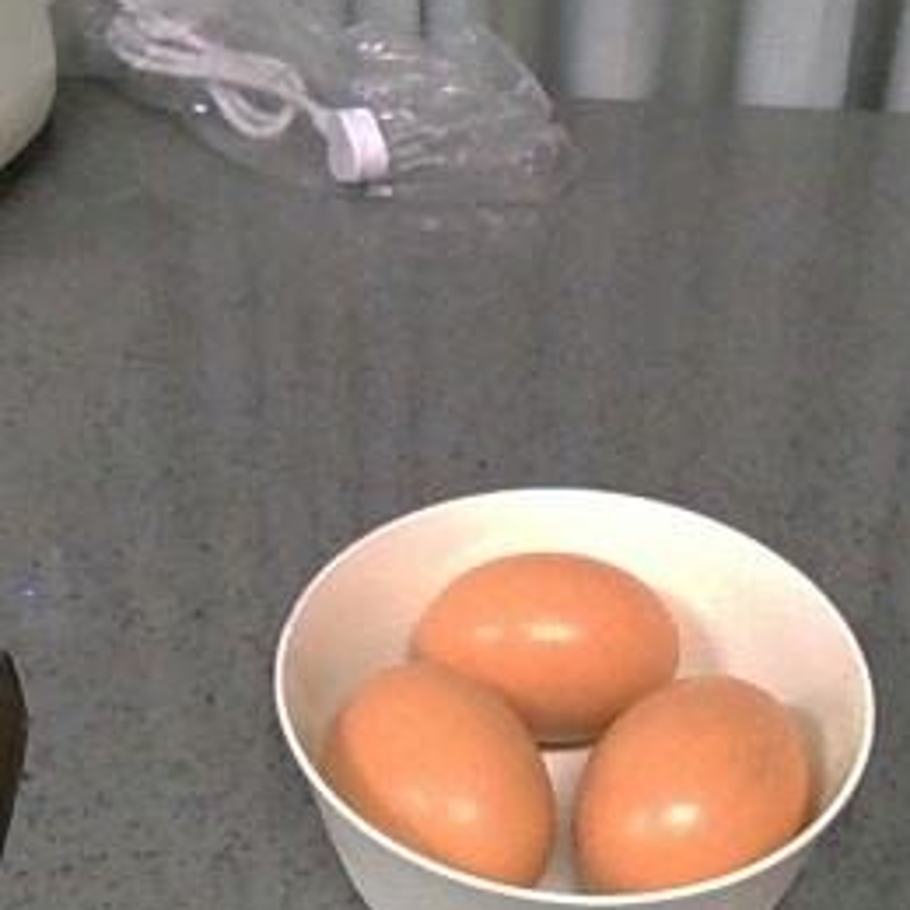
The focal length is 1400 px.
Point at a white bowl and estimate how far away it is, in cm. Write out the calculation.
Pixel: (754, 617)
Endpoints: (326, 570), (790, 884)
Size in pixels = sqrt((790 - 326)**2 + (884 - 570)**2) = 560 px
Actual size ~ 11.4 cm
Distance from the camera = focal length * actual size / size in pixels = 1400 * 11.4 / 560 = 28.5 cm
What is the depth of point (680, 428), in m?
0.45
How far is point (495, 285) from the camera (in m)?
0.54
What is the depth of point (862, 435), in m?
0.45
